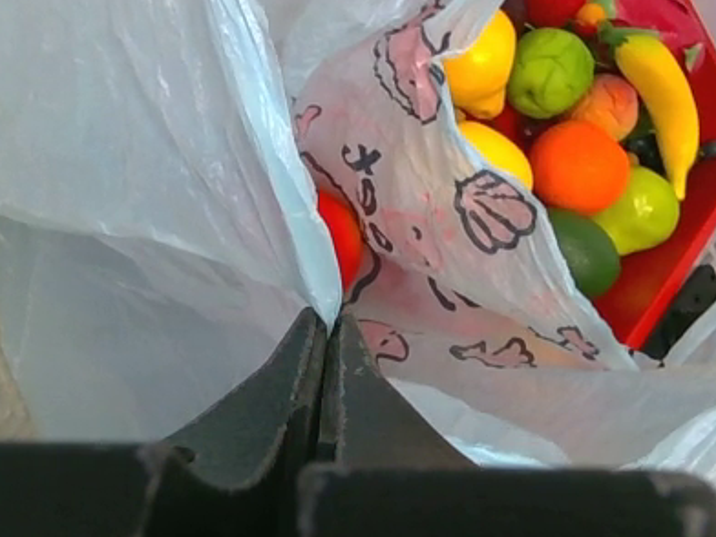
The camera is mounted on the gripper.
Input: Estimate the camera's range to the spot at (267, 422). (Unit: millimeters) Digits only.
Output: 88
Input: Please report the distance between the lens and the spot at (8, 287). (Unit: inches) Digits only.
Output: 13.8
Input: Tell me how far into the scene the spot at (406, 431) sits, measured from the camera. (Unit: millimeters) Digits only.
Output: 86
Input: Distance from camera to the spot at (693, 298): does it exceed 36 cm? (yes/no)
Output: yes
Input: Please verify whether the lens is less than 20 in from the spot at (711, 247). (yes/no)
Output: no
